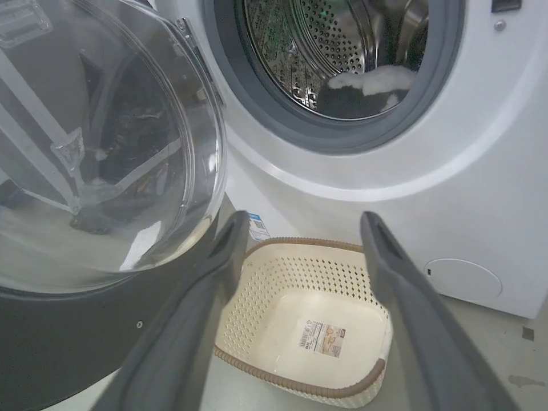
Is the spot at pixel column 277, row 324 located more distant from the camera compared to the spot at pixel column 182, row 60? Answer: yes
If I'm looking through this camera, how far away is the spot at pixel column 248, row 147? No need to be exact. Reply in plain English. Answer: Roughly 53 cm from the viewpoint.
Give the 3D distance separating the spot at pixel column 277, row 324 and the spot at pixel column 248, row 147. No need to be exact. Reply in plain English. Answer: Looks like 37 cm.
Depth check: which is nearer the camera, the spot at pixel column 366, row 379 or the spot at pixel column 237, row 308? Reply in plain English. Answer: The spot at pixel column 366, row 379 is the nearer one.
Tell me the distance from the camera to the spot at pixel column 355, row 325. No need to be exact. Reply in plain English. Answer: Somewhere near 53 cm.
